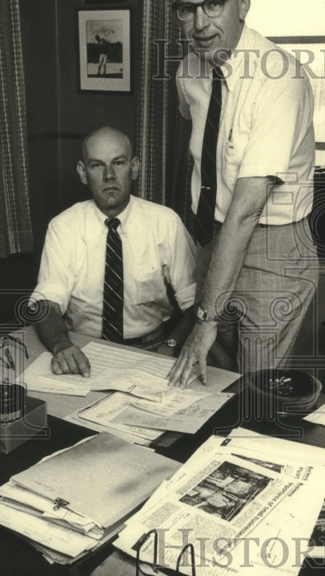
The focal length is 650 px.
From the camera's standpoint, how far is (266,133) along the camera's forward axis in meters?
1.94

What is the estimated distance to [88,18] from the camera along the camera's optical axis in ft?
11.9

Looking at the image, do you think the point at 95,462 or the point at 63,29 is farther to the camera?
the point at 63,29

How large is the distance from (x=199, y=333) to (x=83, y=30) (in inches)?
98.9

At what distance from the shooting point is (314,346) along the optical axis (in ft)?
10.3

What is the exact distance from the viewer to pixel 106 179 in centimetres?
225

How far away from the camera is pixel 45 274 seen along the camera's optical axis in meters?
2.24

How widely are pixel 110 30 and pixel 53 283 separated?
1.97m

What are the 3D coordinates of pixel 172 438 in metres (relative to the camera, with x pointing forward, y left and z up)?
(1.35, -0.02, -0.31)

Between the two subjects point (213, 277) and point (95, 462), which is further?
point (213, 277)

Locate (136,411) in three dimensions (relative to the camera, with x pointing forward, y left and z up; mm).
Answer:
(1473, 59, -280)

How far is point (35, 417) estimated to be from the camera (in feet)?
4.52

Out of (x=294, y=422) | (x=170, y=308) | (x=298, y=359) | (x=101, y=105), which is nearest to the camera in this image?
(x=294, y=422)

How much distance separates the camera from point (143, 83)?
344 centimetres

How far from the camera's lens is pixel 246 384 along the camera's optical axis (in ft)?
5.25

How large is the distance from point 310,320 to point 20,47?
204 cm

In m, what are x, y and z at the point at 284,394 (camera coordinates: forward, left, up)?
(1.53, -0.29, -0.25)

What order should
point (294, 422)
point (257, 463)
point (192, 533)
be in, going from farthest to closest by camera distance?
point (294, 422) > point (257, 463) > point (192, 533)

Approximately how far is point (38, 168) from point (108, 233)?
1742mm

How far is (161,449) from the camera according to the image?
4.31ft

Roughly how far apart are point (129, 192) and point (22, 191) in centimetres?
150

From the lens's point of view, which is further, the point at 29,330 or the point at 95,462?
the point at 29,330

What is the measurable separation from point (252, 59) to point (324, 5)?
137cm
